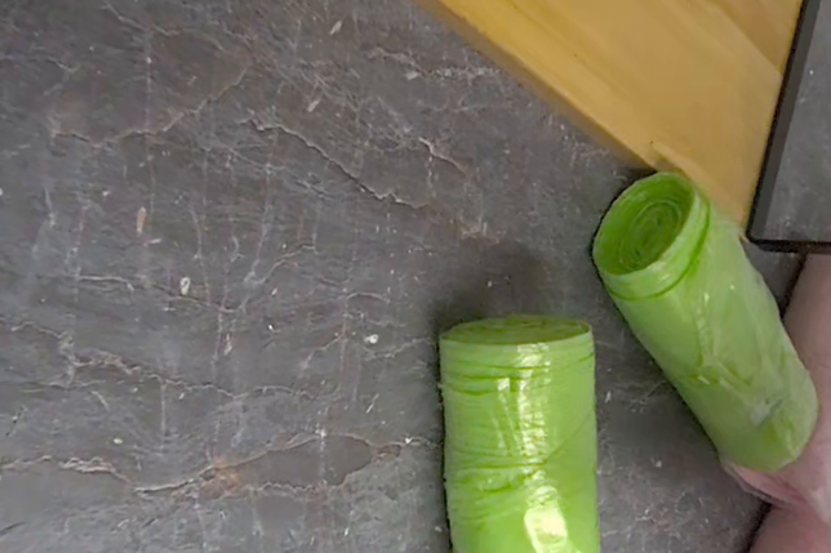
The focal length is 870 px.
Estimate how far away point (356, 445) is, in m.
0.293
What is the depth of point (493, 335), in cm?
29.6
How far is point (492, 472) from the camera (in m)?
0.290
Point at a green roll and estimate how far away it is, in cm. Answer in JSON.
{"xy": [511, 361], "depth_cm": 28.1}
